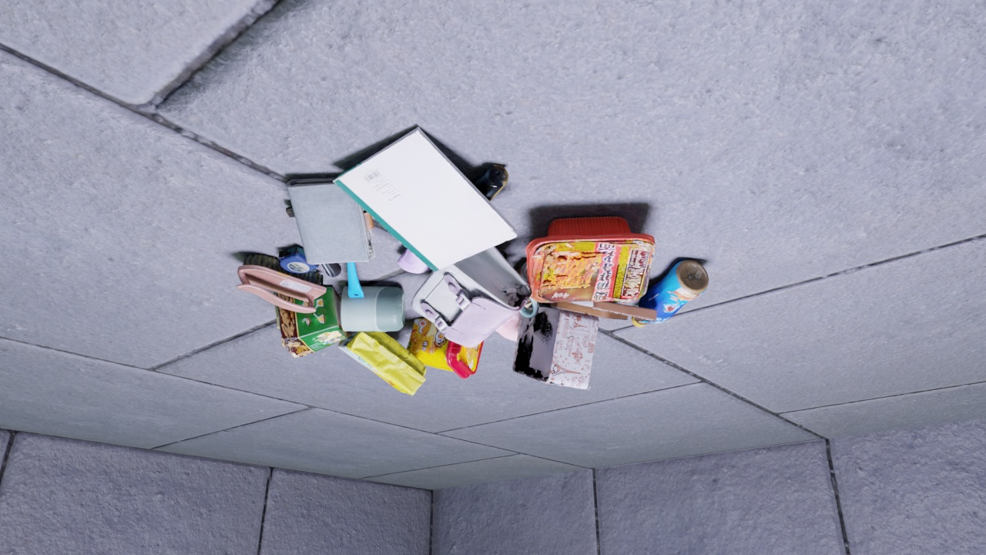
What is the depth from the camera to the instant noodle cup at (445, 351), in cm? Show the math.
Edges: (410, 335), (478, 364)
Actual size across the line of sight: about 14.9 cm
Size in the image = sqrt((478 - 410)^2 + (364 - 335)^2) = 74 px
Focal length: about 710 px
Depth = focal length * actual size / size in the image = 710 * 14.9 / 74 = 143.0 cm
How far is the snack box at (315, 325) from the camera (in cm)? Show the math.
Edges: (281, 335), (338, 312)
Actual size across the line of sight: about 11.4 cm
Size in the image = sqrt((338 - 281)^2 + (335 - 312)^2) = 61 px
Depth = focal length * actual size / size in the image = 710 * 11.4 / 61 = 132.7 cm
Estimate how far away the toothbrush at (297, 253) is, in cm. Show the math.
Edges: (286, 206), (341, 273)
Actual size across the line of sight: about 13.4 cm
Size in the image = sqrt((341 - 286)^2 + (273 - 206)^2) = 87 px
Depth = focal length * actual size / size in the image = 710 * 13.4 / 87 = 109.4 cm
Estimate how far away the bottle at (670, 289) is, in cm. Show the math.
Edges: (635, 326), (701, 264)
Actual size across the line of sight: about 16.2 cm
Size in the image = sqrt((701 - 635)^2 + (326 - 264)^2) = 91 px
Depth = focal length * actual size / size in the image = 710 * 16.2 / 91 = 126.4 cm
